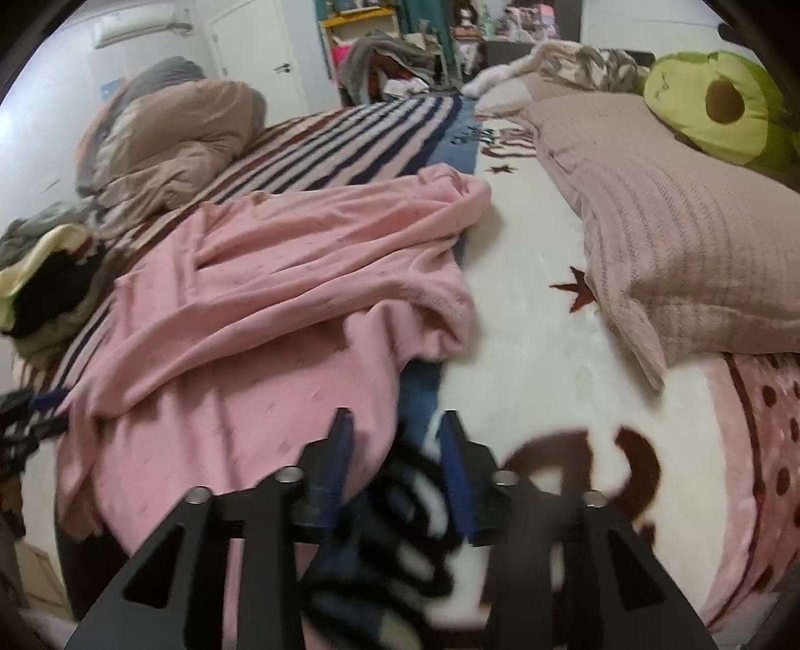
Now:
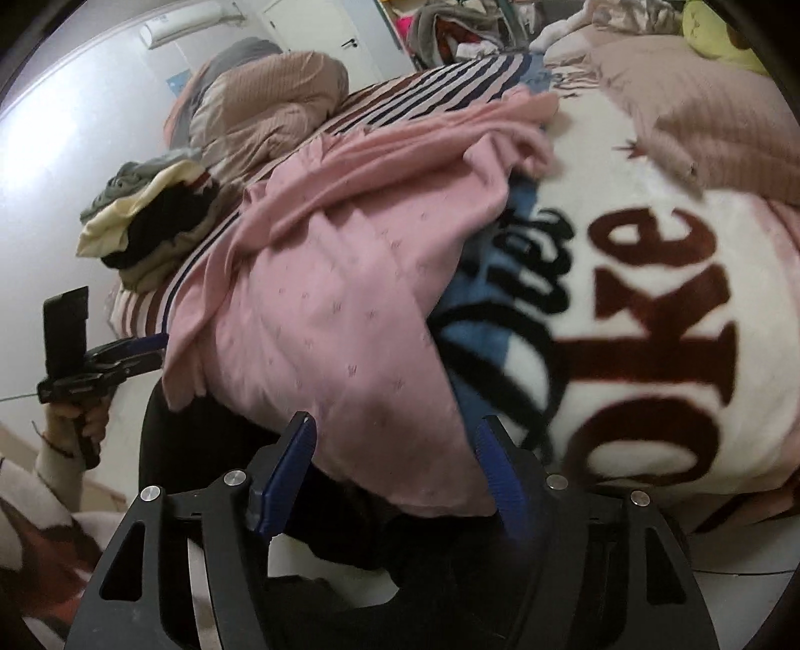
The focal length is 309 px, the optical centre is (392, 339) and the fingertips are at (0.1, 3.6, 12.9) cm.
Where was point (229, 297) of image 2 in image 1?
[100, 457]
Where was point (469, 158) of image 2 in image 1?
[353, 342]
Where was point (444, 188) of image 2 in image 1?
[318, 367]
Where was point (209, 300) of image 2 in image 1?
[82, 457]
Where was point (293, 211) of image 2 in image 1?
[145, 378]
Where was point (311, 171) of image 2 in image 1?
[165, 316]
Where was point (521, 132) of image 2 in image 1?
[429, 294]
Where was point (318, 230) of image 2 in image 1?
[168, 422]
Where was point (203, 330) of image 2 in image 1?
[85, 482]
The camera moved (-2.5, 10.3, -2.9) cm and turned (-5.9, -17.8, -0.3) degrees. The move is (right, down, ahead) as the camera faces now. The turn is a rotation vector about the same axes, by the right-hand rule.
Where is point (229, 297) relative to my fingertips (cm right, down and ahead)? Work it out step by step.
In image 1: (100, 457)
Lens distortion: too large to triangulate
Depth by eye ≈ 23.1 cm
Right of the camera ≈ -13.7 cm
Down from the camera ≈ -3.5 cm
From the fingertips = (right, down, depth) − fingertips = (-13.7, -3.5, 23.1) − (0.1, 3.6, 12.9) = (-13.8, -7.1, 10.2) cm
Between the fingers? no
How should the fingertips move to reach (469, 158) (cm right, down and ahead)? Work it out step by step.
In image 1: (353, 342)
Lens distortion: too large to triangulate
Depth by eye ≈ 16.9 cm
Right of the camera ≈ 4.9 cm
Down from the camera ≈ -11.6 cm
From the fingertips = (right, down, depth) − fingertips = (4.9, -11.6, 16.9) − (0.1, 3.6, 12.9) = (4.8, -15.2, 4.0) cm
Between the fingers? no
